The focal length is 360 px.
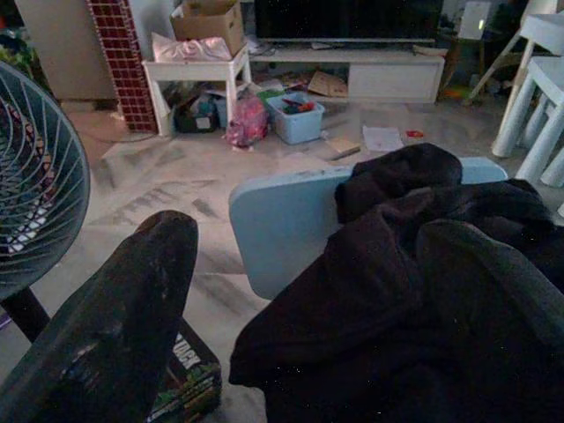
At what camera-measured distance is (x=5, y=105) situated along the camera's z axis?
345 millimetres

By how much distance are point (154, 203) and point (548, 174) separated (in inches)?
66.56

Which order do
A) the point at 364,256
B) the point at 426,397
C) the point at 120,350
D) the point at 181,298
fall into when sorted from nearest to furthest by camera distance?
the point at 120,350, the point at 181,298, the point at 426,397, the point at 364,256

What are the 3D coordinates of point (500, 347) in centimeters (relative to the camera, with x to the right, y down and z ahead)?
(4.2, 2.6, 6.8)

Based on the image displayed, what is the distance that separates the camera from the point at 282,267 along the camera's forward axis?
0.465m

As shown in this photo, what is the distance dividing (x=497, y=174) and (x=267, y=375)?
0.388 meters

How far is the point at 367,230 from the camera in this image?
27.6 cm

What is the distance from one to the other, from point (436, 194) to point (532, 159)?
1.279 meters

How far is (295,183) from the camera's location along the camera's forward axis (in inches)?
16.98

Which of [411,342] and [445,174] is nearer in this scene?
[411,342]

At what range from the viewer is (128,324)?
6.2cm

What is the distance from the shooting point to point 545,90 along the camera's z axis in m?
1.294

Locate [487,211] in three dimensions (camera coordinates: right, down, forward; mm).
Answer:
(183, 0, 319)

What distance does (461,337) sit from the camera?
3.21 inches

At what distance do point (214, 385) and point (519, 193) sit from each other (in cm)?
73.7

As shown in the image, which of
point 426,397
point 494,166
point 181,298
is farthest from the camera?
point 494,166

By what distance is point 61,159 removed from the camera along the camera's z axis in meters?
0.384

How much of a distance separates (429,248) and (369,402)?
165mm

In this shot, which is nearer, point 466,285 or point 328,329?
point 466,285

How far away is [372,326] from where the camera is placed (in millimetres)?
244

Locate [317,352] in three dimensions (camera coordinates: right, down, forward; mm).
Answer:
(23, 97, 247)

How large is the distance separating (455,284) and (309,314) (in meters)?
0.190

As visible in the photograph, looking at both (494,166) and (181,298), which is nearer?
(181,298)
